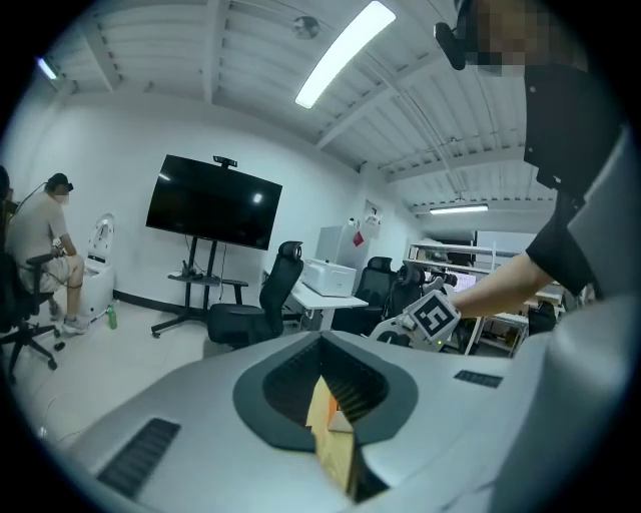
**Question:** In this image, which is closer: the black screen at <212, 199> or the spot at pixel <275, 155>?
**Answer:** The black screen at <212, 199>.

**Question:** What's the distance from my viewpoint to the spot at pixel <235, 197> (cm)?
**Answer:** 180.8 cm.

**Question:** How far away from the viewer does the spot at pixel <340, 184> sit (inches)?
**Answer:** 134.3 in.

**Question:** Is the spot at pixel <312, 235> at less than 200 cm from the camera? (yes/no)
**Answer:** No.

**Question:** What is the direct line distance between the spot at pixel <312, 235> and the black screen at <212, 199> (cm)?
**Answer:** 193.3 cm.

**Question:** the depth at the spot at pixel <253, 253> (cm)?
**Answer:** 246.4 cm.

